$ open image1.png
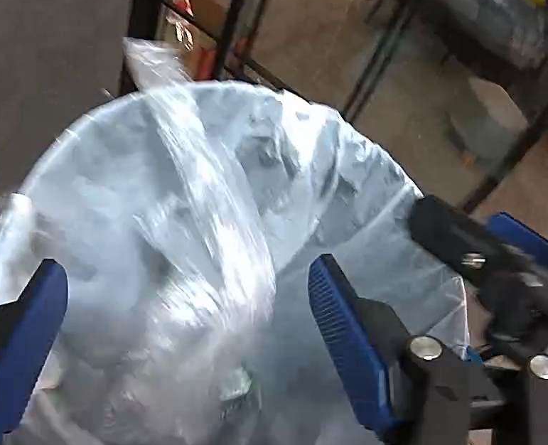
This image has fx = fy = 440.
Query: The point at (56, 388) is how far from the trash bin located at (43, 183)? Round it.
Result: 10 centimeters
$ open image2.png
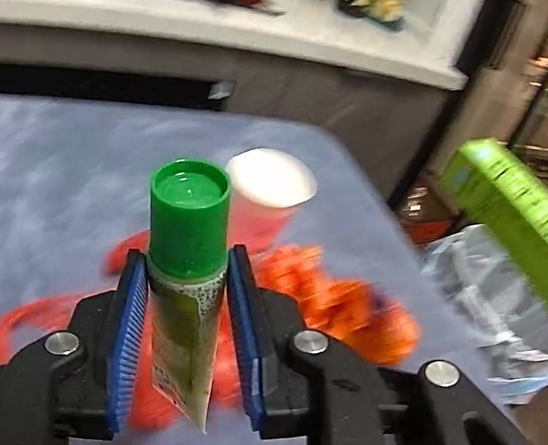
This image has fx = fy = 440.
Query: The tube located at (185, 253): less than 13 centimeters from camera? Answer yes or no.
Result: Yes
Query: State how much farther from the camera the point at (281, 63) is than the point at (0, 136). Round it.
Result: 42 centimeters
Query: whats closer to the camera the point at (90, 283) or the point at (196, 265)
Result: The point at (196, 265)
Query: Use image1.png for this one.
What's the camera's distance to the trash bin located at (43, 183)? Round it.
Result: 18 centimeters
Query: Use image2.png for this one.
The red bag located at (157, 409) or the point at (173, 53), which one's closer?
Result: The red bag located at (157, 409)
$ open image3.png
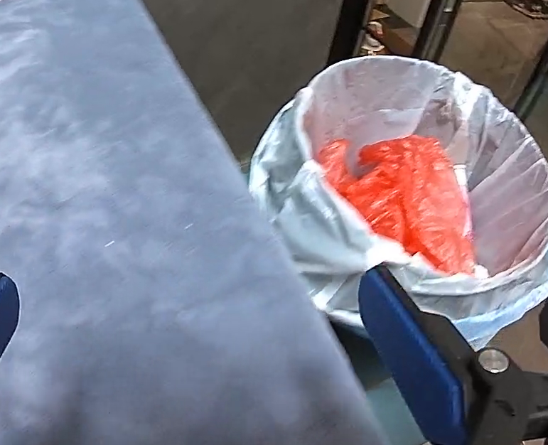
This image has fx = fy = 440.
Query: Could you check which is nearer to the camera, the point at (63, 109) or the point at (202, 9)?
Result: The point at (63, 109)
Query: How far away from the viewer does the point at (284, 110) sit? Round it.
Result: 35 centimeters
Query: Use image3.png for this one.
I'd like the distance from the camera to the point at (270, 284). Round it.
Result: 24 centimeters
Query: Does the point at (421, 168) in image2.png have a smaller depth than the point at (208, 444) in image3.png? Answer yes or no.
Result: No
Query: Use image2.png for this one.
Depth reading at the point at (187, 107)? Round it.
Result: 81 centimeters
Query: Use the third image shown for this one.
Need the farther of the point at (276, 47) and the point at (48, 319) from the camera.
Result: The point at (276, 47)
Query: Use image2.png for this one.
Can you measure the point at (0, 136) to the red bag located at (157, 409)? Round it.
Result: 34 centimeters
